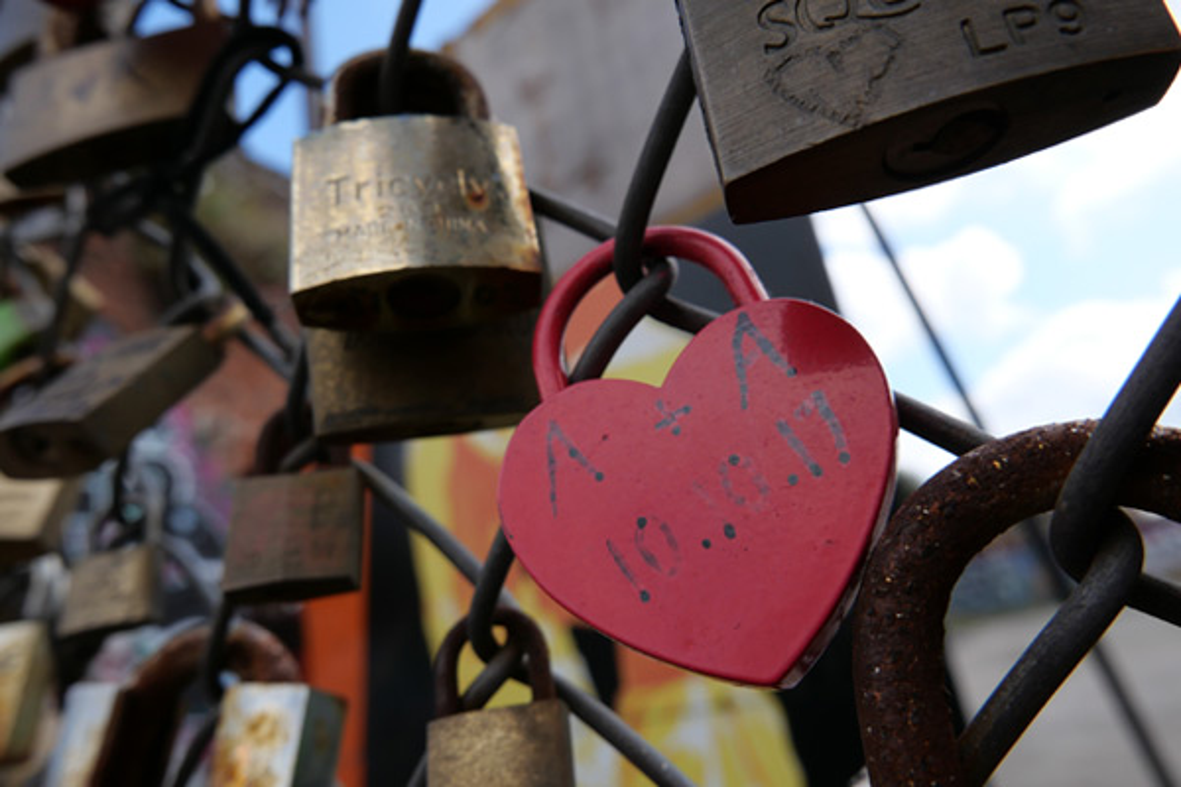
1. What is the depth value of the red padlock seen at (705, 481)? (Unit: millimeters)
Approximately 138 mm
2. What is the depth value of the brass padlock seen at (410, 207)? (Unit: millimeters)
Approximately 182 mm
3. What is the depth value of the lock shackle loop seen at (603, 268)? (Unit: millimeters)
Approximately 169 mm
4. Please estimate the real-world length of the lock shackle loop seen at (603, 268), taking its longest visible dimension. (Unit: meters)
Approximately 0.029 m
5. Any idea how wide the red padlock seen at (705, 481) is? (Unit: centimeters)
Approximately 4.6 cm
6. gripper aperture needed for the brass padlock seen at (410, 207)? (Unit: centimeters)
Approximately 4.2 cm
